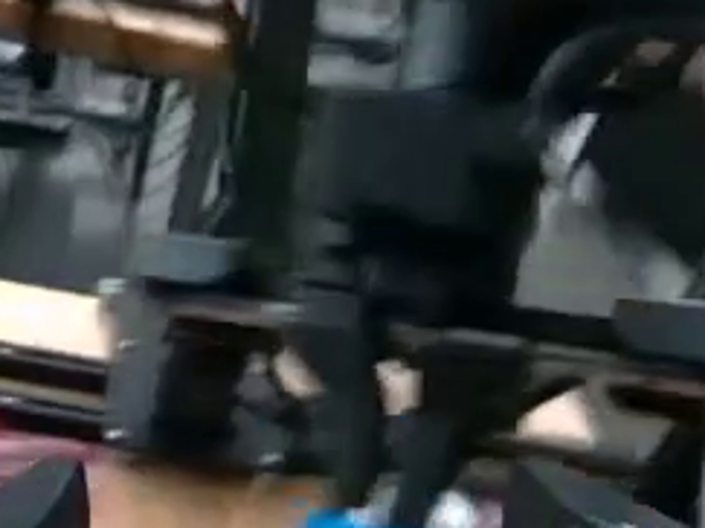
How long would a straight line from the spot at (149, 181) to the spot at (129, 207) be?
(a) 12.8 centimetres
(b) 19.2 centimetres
b
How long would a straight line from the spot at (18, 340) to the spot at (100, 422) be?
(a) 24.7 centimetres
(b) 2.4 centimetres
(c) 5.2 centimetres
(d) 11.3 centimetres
d
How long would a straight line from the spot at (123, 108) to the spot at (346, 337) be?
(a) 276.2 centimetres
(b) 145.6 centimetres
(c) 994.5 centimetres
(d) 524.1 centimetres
a
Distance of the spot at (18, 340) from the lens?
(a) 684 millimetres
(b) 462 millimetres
a
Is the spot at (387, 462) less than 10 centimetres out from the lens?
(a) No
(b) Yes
a
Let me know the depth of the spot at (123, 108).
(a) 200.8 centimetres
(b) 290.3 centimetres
b
